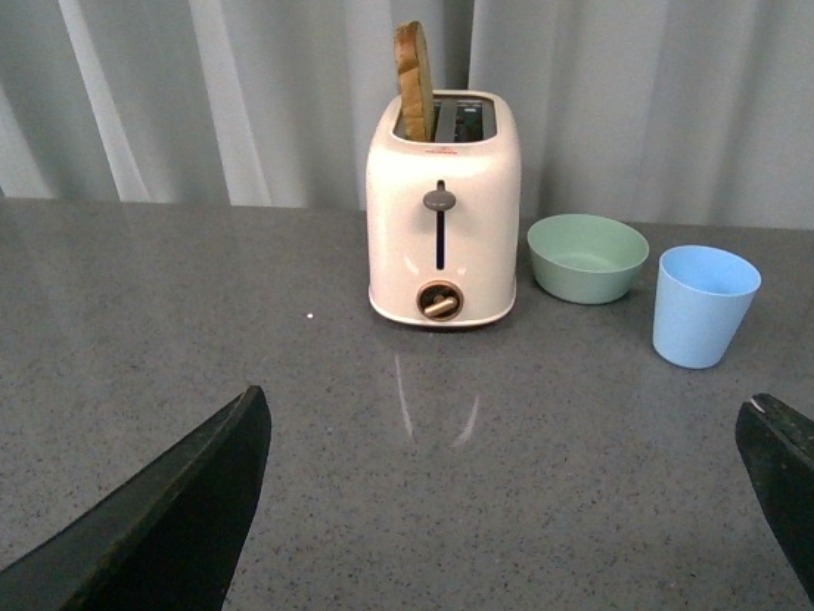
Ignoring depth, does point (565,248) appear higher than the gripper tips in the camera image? Yes.
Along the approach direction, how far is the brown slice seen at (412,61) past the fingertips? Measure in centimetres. About 43.6 cm.
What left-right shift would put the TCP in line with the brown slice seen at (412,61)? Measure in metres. About 0.036 m left.
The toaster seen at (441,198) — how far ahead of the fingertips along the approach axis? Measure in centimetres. Around 33.6 cm forward.
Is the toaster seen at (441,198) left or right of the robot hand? For the toaster seen at (441,198), it's left.
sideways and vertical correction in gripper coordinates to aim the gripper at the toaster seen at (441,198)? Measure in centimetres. It's 1.2 cm left and 9.3 cm down in the gripper's frame.
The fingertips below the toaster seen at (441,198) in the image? Yes.
